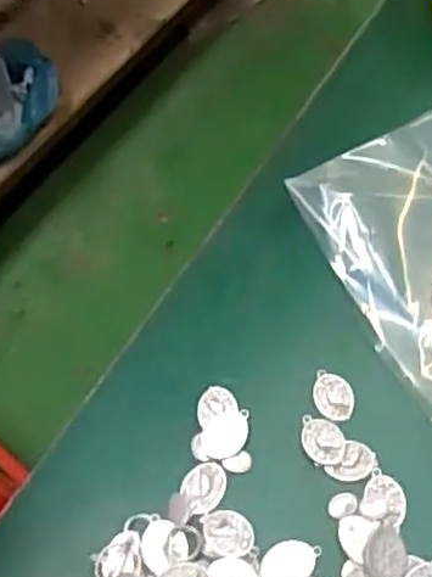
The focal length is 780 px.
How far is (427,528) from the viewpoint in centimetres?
47.2

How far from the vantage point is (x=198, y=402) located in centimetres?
52.0

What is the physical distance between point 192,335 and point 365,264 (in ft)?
0.428

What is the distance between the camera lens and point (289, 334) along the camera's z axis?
54.4cm

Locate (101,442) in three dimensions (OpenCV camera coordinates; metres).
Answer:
(-0.071, 0.096, 0.514)

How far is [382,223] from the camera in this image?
542mm

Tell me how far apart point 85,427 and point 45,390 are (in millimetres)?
803

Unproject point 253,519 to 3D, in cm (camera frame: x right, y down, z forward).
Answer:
(2.4, 13.8, 48.3)

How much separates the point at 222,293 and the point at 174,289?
0.035 meters

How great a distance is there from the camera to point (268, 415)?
1.694ft

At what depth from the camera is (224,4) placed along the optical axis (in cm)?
166.9

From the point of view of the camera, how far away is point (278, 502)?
487mm

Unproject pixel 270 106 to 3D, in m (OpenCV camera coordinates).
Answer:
(0.114, -0.379, 1.604)

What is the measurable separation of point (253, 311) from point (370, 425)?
115 mm

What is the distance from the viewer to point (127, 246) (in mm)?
1464

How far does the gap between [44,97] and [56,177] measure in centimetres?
32.6

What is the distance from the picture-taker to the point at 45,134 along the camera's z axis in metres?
1.269

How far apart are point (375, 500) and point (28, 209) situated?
1.140 meters
